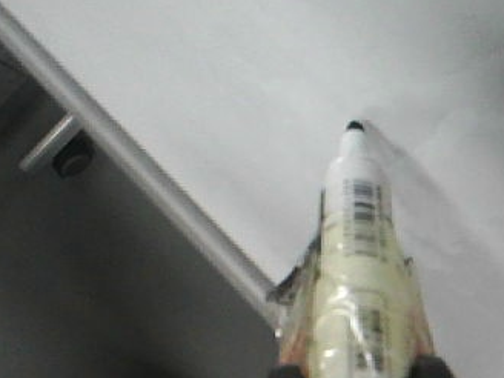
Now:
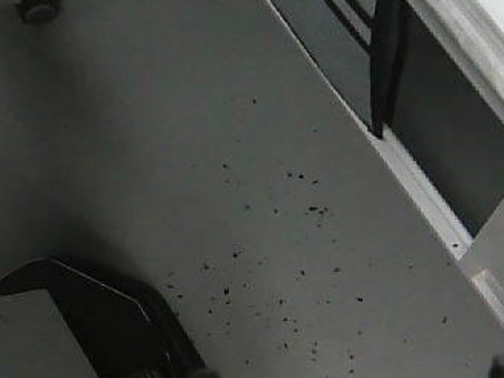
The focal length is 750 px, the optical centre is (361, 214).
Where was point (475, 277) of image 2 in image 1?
out of view
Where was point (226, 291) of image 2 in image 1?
out of view
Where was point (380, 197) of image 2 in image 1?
hidden
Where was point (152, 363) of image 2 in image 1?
out of view
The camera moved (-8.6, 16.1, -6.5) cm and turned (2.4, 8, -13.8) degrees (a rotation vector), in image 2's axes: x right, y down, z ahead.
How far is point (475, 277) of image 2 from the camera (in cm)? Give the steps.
Same point in image 1: out of view, so can't triangulate
Estimated depth ≈ 70.1 cm
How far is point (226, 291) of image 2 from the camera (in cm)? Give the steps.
Same point in image 1: out of view, so can't triangulate
Estimated depth ≈ 107.9 cm
